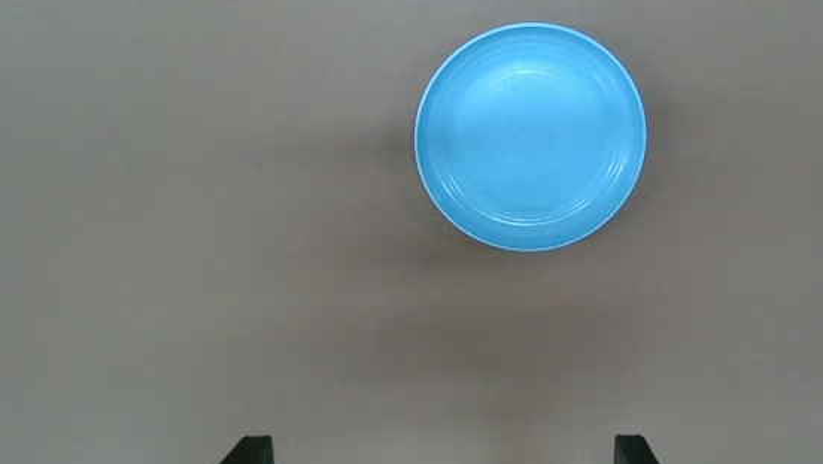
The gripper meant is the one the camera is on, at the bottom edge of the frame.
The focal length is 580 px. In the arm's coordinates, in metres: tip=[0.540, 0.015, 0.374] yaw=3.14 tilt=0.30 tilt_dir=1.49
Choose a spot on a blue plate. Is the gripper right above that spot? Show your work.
Blue plate: at (531, 126)
Going straight down, the gripper lands at: (478, 138)
Error right in the picture ≈ 0.046 m
Error up in the picture ≈ 0.010 m
Picture right, in the arm's axes = (cos(yaw), sin(yaw)) = (cos(3.14), sin(3.14)) = (-1.000, 0.002)
Picture up, in the arm's axes = (-sin(yaw), cos(yaw)) = (-0.002, -1.000)
Move = error right × picture right + error up × picture up = 0.046 × (-1.000, 0.002) + 0.010 × (-0.002, -1.000) = (-0.046, -0.010) m
New position = tip + move = (0.540, 0.015) + (-0.046, -0.010) = (0.494, 0.005) m
Distance to move = √((-0.046)² + (-0.010)²) = 0.047 m
Lined up (within 0.02 m)? 0.047 ≥ 0.02, so no
